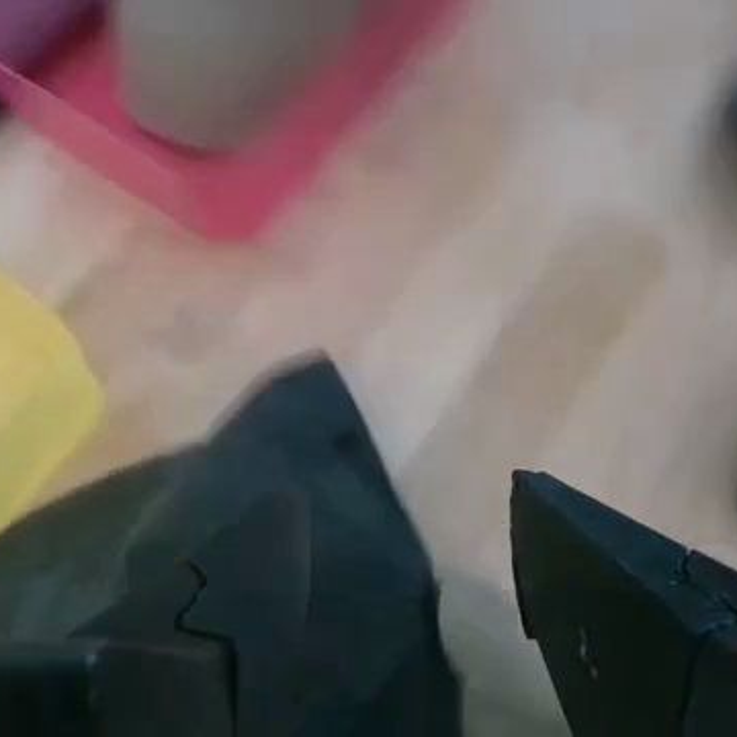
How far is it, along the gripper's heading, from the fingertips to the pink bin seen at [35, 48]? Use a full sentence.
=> The axial distance from the jaws to the pink bin is 31.2 centimeters.
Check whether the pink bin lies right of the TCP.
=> No.
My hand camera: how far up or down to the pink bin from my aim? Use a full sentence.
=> In the gripper's frame, the pink bin sits relative to its pointing line, up or down, at 10.2 centimeters up.
